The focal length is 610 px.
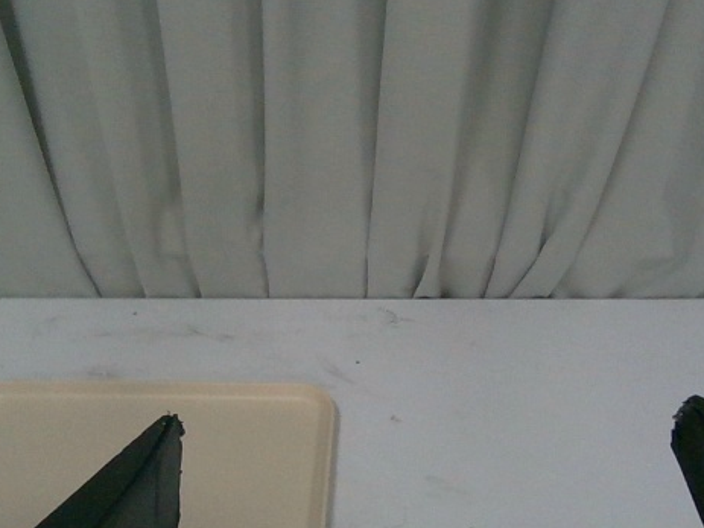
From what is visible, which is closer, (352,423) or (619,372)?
(352,423)

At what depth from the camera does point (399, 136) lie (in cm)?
51.1

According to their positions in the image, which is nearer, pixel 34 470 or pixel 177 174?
pixel 34 470

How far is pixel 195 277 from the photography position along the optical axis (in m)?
0.62

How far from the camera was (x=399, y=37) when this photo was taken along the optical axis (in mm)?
465

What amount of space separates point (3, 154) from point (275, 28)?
27.9cm

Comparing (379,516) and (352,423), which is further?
(352,423)

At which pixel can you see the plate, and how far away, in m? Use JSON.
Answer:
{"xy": [20, 475], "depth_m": 0.429}

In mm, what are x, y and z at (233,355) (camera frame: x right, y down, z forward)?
(-109, 84, 554)

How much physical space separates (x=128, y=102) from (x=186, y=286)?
203 millimetres

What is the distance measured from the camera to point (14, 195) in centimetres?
56.6

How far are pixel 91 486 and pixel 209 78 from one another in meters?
0.45

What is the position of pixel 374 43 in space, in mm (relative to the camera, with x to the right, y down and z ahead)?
(18, -174, 482)

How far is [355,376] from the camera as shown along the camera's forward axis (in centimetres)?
52.4

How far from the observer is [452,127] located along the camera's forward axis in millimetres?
504

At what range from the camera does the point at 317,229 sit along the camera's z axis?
57.6cm

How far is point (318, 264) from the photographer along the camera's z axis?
605 millimetres
